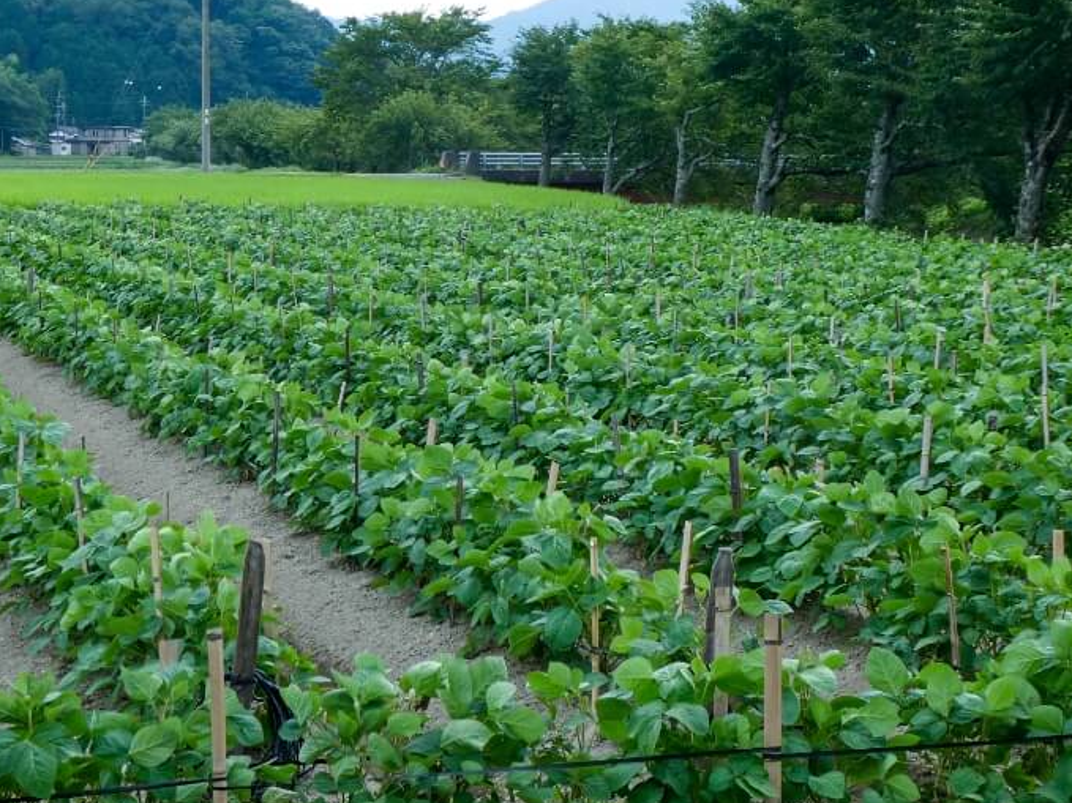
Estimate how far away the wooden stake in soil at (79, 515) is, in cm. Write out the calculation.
Edge pixels: (76, 475), (81, 547)
Physical size ≈ 37.8 cm
Size in pixels = √((81 - 76)² + (547 - 475)²) = 72 px
Focal length ≈ 1440 px
Distance = focal length × physical size / size in pixels = 1440 × 37.8 / 72 = 756.0 cm
